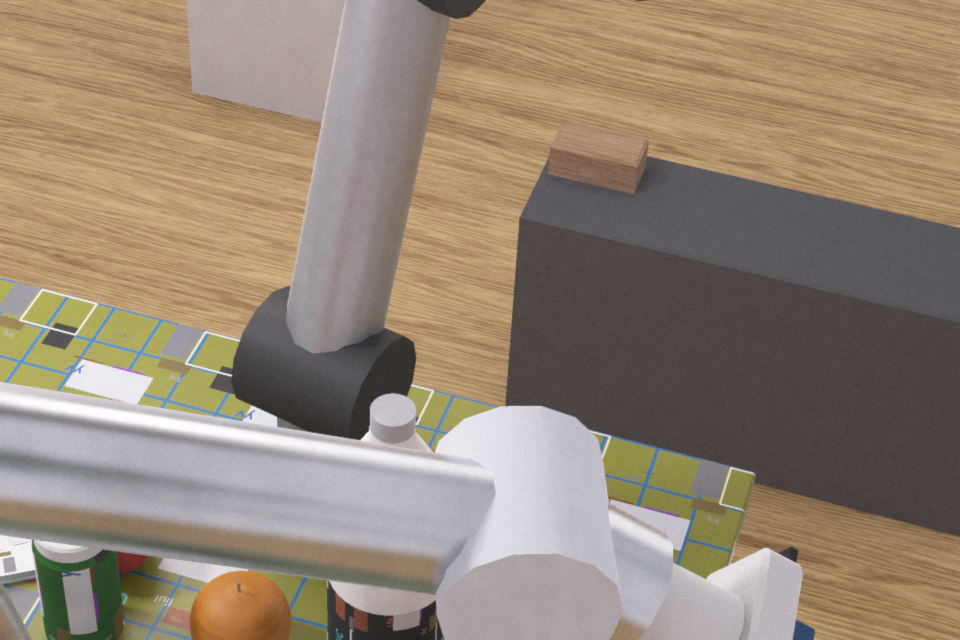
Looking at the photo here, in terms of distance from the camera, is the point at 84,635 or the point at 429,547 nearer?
the point at 429,547

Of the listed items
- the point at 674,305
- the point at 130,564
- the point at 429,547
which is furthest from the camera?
the point at 674,305

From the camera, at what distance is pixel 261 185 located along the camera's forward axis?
3.273 m

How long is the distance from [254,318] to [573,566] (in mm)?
609

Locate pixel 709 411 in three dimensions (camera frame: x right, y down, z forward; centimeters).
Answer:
(31.5, 12.5, 276.9)

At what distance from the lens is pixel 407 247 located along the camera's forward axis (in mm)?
3176

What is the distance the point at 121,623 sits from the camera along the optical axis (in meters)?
1.545

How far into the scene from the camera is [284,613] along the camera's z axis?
1.513 meters

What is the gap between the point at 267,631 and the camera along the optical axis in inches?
58.95

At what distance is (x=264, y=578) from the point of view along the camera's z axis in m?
1.523

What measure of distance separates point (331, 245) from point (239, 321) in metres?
1.575

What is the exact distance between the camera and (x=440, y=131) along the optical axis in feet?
11.153

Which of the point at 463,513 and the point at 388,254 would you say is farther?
the point at 388,254

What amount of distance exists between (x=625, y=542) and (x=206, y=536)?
0.709 ft

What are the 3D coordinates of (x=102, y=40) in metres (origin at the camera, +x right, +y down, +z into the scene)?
(-0.663, -0.491, 3.548)

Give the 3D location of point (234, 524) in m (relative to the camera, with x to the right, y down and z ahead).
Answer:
(-0.116, 0.097, 0.958)

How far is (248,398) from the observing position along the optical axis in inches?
61.25

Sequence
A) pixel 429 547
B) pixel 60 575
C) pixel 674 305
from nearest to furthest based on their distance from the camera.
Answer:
pixel 429 547 → pixel 60 575 → pixel 674 305

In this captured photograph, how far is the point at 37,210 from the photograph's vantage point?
3.202m

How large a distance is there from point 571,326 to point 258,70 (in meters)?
0.898

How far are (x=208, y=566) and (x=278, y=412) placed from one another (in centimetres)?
15.4

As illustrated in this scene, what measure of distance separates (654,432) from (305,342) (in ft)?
4.496

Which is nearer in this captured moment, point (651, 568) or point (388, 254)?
point (651, 568)
